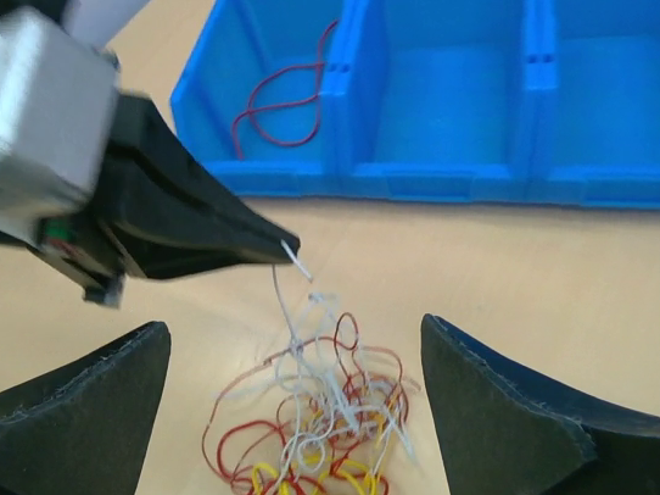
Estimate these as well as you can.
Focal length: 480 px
Comparing the point at 83,165 and the point at 358,220, the smaller distance from the camera belongs to the point at 83,165.
The estimated depth of the point at 453,374 from the camera is 12 cm.
When the point at 255,417 and the point at 654,435 are compared by camera distance, the farther is the point at 255,417.
